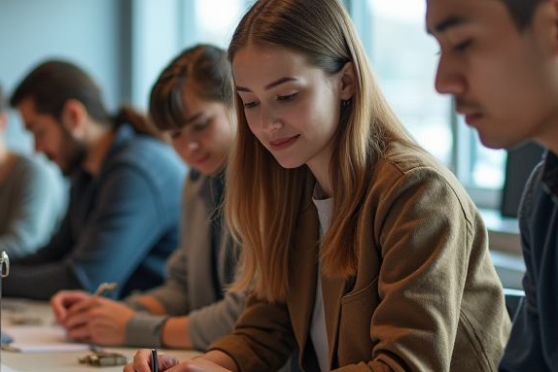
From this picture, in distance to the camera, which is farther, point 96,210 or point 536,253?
point 96,210

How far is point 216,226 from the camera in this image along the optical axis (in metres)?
2.61

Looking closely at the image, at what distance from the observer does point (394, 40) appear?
15.9ft

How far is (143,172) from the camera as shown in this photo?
3184 millimetres

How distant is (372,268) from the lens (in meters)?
1.78

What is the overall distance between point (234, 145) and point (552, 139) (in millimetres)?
858

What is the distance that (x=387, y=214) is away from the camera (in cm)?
175

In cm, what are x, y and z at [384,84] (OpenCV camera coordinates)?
(46, -45, 490)

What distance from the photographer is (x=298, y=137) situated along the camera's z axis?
1.87m

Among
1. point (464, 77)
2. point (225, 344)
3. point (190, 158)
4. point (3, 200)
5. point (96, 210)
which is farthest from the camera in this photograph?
point (3, 200)

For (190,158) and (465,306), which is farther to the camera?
(190,158)

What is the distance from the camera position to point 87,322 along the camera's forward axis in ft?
7.79

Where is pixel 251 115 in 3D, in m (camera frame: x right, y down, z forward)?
(-0.05, -0.12, 1.92)

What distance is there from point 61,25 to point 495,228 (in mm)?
4198

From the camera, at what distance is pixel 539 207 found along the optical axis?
4.74 feet

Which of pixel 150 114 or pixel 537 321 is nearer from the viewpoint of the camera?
pixel 537 321

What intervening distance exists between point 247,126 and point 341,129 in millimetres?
220

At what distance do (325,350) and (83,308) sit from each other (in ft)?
2.22

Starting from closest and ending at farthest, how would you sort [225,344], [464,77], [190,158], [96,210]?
[464,77] < [225,344] < [190,158] < [96,210]

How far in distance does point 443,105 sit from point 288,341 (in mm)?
2635

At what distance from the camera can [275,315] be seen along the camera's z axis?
2.03 m

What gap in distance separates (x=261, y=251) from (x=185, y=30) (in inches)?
209

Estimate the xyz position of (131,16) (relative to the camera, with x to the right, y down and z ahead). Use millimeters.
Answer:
(-978, -1132, 7207)
